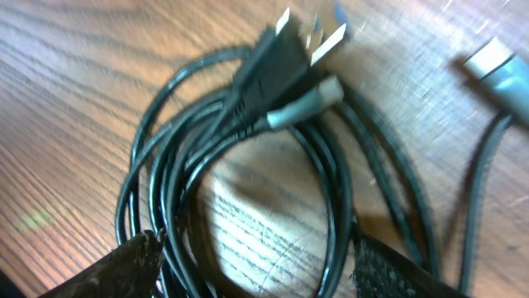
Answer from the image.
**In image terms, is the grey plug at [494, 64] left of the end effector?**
no

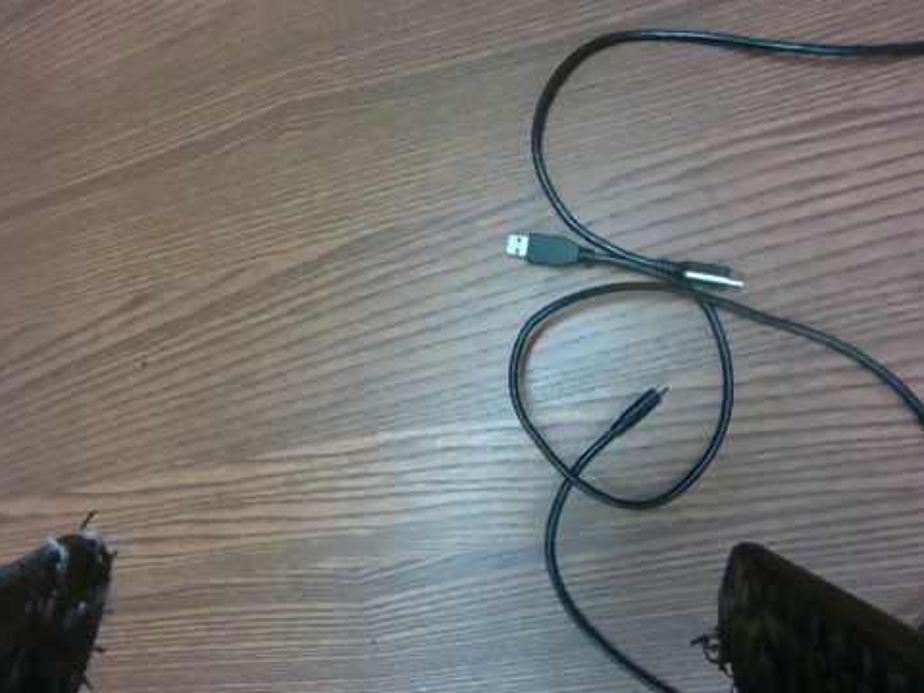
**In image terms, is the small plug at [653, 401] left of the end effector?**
no

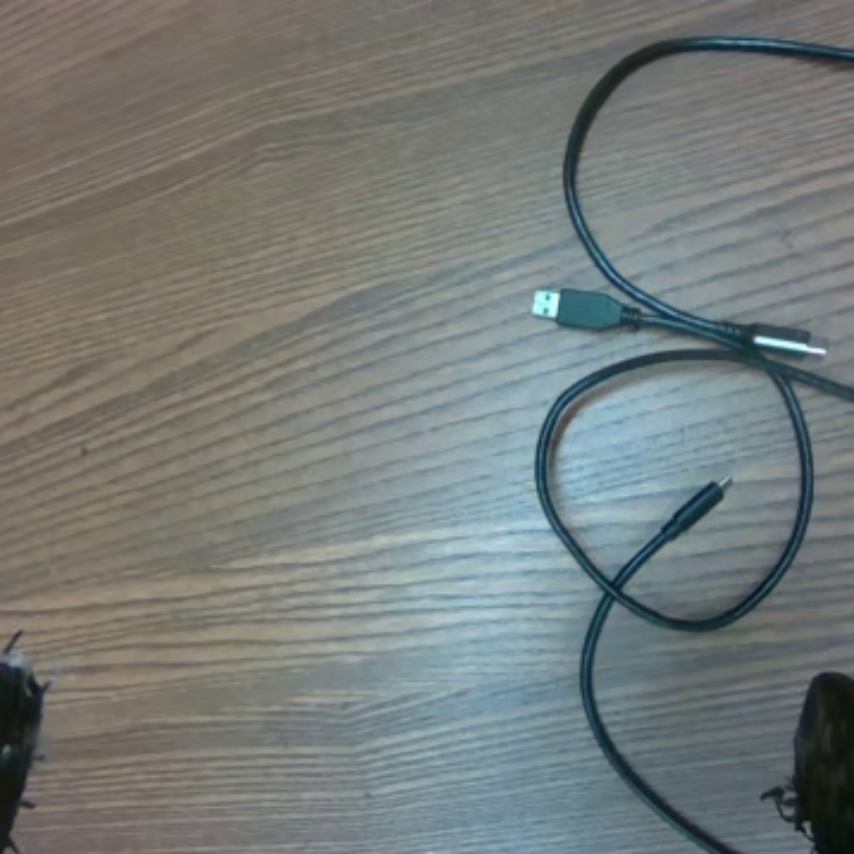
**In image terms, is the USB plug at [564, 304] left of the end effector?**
no

